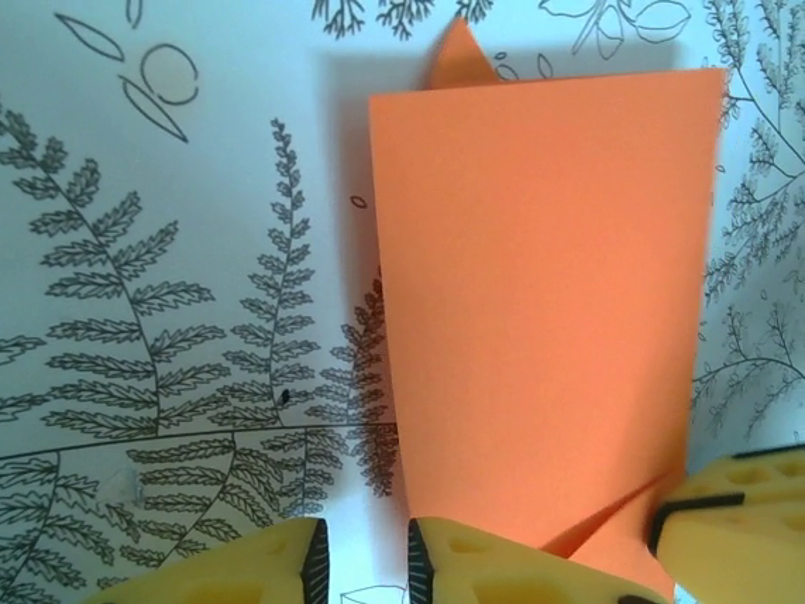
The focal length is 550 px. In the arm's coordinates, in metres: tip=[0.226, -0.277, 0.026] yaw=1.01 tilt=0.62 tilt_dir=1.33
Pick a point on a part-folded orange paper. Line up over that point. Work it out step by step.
Part-folded orange paper: at (543, 208)
Spot straight below the gripper: (332, 508)
Error right in the image: about 0.047 m
Error up in the image: about 0.054 m
Image right, in the arm's axes = (cos(yaw), sin(yaw)) = (cos(1.01), sin(1.01)) = (0.532, 0.847)
Image up, in the arm's axes = (-sin(yaw), cos(yaw)) = (-0.847, 0.532)
Move = error right * image right + error up * image up = 0.047 * (0.532, 0.847) + 0.054 * (-0.847, 0.532) = (-0.021, 0.069) m
Target = tip + move = (0.226, -0.277) + (-0.021, 0.069) = (0.205, -0.208) m
Distance to move = sqrt((-0.021)^2 + 0.069^2) = 0.072 m
Lined up already (within 0.02 m)? 0.072 >= 0.02, so no
